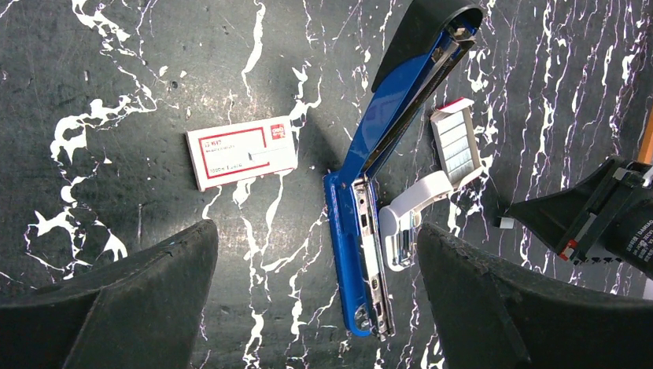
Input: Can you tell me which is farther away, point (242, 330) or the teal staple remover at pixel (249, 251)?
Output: Not in the image
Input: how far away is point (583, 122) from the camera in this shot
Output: Roughly 443mm
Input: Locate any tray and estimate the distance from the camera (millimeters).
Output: (457, 144), 331mm
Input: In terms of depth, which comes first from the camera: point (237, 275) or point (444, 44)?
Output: Point (444, 44)
